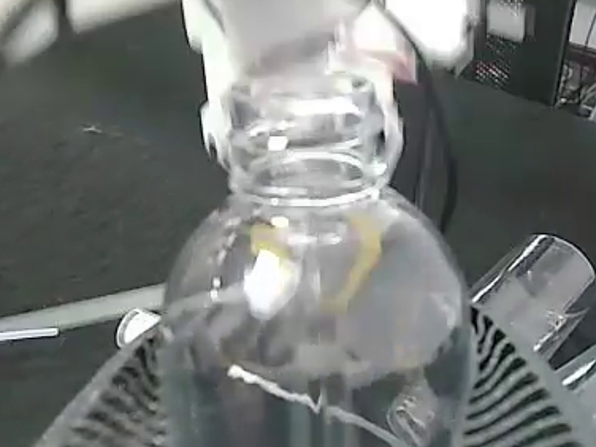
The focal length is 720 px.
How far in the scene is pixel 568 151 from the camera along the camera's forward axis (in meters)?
0.39

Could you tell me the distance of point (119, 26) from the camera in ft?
1.67

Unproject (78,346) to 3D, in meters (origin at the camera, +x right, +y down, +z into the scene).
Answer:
(-0.086, 0.048, 0.297)

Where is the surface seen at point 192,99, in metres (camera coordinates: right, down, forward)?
(-0.063, -0.075, 0.437)

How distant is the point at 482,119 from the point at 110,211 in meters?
0.21

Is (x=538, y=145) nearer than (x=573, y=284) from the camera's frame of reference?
No

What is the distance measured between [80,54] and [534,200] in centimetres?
30.6

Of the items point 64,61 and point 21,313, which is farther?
point 64,61

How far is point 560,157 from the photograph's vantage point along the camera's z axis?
386 mm

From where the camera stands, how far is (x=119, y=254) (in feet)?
1.10

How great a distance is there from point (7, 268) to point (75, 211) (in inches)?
1.67

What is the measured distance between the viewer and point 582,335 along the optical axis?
29.4 centimetres

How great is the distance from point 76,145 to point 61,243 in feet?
0.26

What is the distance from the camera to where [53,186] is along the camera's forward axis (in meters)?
0.37

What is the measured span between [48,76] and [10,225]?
0.14m

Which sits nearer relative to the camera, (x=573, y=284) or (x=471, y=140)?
(x=573, y=284)

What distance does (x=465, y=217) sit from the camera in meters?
0.35

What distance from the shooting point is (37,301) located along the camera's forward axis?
315mm

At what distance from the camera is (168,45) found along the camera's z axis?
19.21 inches

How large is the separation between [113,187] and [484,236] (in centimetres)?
18.6

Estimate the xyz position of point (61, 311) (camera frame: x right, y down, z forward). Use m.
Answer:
(-0.098, 0.036, 0.311)
